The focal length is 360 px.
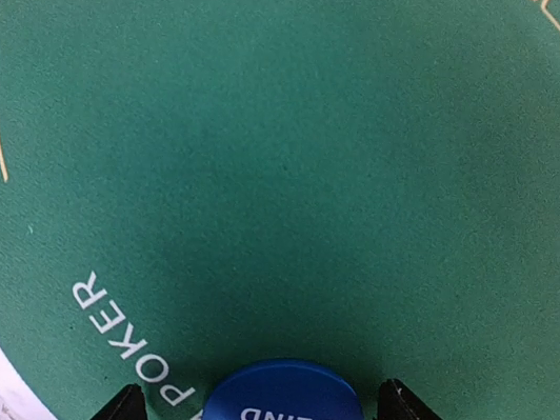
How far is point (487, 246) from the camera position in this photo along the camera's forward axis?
0.092 m

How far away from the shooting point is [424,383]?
0.097 metres

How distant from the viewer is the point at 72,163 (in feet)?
0.283

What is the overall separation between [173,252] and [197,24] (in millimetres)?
59

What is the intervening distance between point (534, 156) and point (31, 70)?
0.150 meters

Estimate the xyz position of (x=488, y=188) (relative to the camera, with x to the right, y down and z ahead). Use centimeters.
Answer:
(5.9, -0.6, 9.1)

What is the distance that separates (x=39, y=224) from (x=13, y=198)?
1.3cm

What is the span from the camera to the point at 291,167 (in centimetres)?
8.8

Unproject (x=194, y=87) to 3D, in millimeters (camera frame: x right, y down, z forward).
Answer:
(-21, -31, 85)

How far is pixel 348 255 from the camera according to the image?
0.299 feet

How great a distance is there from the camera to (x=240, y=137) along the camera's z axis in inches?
3.43

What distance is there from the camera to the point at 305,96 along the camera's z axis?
0.284 feet

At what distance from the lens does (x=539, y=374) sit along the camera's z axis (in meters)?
0.099

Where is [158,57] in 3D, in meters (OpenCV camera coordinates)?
(-0.031, -0.040, 0.084)

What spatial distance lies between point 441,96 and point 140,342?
10.7 cm

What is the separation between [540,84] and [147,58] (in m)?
0.114

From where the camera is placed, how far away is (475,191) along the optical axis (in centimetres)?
9.0

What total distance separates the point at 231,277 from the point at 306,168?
3.3 centimetres
